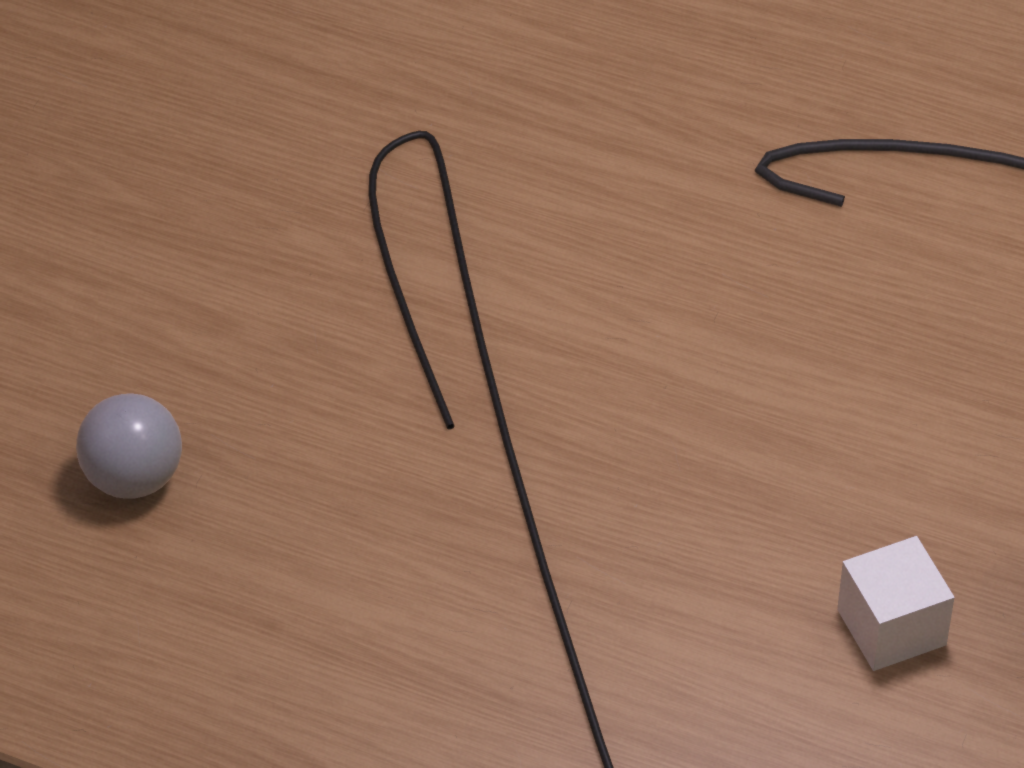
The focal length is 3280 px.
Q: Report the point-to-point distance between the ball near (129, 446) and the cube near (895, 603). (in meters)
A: about 0.31 metres
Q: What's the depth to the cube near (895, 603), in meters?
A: about 1.26 metres
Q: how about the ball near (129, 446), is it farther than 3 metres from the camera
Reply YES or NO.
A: NO
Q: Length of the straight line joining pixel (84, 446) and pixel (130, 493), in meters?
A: about 0.03 metres
